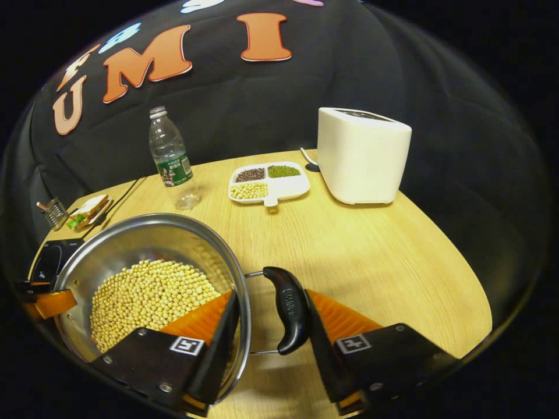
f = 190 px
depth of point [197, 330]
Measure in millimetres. 75
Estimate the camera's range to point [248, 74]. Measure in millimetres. 441
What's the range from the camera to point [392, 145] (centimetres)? 23.1
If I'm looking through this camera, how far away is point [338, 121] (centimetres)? 24.3
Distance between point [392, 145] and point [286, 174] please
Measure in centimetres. 22.4
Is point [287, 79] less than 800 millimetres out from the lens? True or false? true
